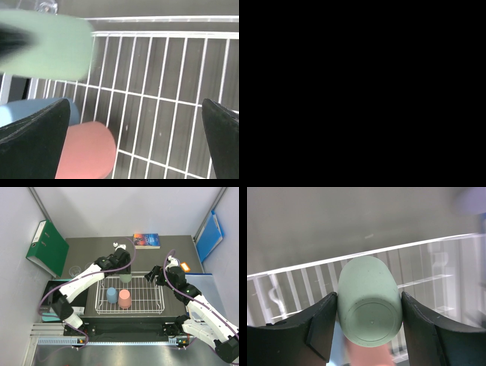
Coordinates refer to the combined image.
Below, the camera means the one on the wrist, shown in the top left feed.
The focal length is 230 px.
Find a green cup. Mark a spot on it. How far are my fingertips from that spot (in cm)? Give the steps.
Where the fingertips would meet: pixel (135, 103), depth ~ 14.9 cm
Green cup: pixel (42, 44), depth ~ 21.2 cm
Forward = object depth - fingertip depth = 21.2 - 14.9 = 6.3 cm
Right of the fingertips ~ -8.8 cm
Down from the fingertips ~ -4.7 cm
Straight-line distance = sqrt(forward**2 + right**2 + down**2) = sqrt(6.3**2 + (-8.8)**2 + (-4.7)**2) = 11.8 cm
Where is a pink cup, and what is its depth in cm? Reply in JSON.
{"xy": [86, 155], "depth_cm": 29.0}
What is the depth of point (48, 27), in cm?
22.0
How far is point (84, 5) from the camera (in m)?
0.46
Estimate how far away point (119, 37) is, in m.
0.41
